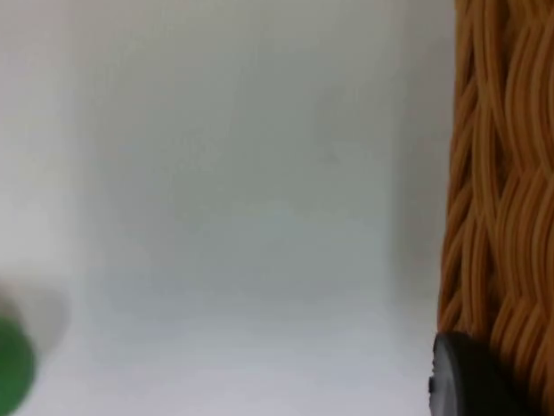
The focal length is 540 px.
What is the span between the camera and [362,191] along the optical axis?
0.891 ft

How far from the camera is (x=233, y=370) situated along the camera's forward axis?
0.867 ft

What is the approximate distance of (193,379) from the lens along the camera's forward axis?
25.8 cm

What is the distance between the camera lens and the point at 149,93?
0.228 meters

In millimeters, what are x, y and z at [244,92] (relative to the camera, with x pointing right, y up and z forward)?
(-14, 51, 242)

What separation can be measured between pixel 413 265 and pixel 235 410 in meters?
0.118

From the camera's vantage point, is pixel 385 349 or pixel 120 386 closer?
pixel 120 386

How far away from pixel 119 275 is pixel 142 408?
6.5 cm

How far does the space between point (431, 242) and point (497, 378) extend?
178 mm

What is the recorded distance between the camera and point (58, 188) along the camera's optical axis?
0.733 ft

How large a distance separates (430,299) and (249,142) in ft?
0.442

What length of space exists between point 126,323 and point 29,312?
0.129 feet

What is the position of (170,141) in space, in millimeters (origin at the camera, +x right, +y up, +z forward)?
(-46, 29, 235)

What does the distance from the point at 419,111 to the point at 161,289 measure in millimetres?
152

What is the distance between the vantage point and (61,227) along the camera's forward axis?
226mm

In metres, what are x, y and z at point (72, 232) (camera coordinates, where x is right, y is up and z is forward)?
(-0.085, -0.010, 0.228)

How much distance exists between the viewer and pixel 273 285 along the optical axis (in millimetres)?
264

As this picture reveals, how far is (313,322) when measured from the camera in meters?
0.276

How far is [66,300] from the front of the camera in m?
0.232

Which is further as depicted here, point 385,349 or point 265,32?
point 385,349
